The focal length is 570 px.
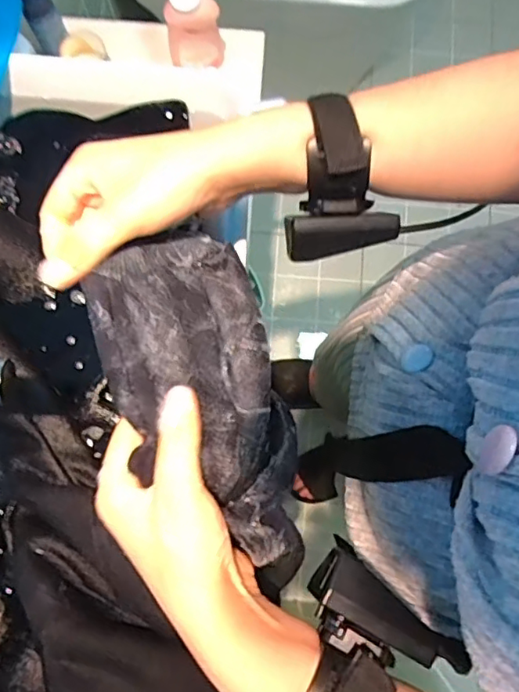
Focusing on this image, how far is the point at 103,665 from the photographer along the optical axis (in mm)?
368

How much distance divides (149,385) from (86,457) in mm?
152

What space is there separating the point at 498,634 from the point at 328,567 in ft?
0.406

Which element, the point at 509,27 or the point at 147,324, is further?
the point at 509,27

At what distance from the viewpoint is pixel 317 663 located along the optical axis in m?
0.293

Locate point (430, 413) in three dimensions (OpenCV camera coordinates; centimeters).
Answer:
(10.2, 4.0, 34.6)

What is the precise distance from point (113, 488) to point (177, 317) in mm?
99

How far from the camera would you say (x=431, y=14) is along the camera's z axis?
53.21 inches

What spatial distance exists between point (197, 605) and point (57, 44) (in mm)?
533

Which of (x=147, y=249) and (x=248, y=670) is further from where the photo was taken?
(x=147, y=249)

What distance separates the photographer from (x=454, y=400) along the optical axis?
1.114 ft

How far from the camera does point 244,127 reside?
0.320 m

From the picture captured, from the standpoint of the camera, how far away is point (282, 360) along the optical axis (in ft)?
4.322

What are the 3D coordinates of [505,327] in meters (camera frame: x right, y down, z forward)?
(0.108, -0.008, 0.251)

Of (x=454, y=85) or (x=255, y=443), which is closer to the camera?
(x=454, y=85)

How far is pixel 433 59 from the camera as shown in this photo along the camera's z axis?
1398 mm

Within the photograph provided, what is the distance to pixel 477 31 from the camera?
142.9 cm

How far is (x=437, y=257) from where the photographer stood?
451 mm

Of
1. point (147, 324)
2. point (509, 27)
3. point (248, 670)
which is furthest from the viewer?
point (509, 27)

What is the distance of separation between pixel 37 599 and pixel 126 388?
166 millimetres

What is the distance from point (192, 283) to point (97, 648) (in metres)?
0.235

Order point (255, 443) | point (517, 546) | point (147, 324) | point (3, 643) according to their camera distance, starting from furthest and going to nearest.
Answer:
point (3, 643) > point (255, 443) > point (147, 324) > point (517, 546)

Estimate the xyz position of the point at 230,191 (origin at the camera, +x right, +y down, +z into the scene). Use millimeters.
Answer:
(-17, -91, 332)
